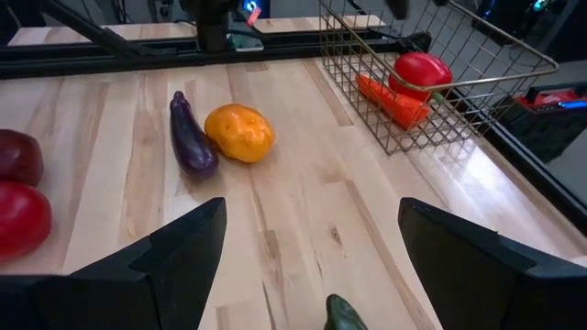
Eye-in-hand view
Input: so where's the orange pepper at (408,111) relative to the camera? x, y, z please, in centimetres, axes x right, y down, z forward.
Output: (16.3, -7.2, 41.5)
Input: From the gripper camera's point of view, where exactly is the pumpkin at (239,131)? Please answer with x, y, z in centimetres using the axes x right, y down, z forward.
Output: (-5.9, -3.6, 33.9)
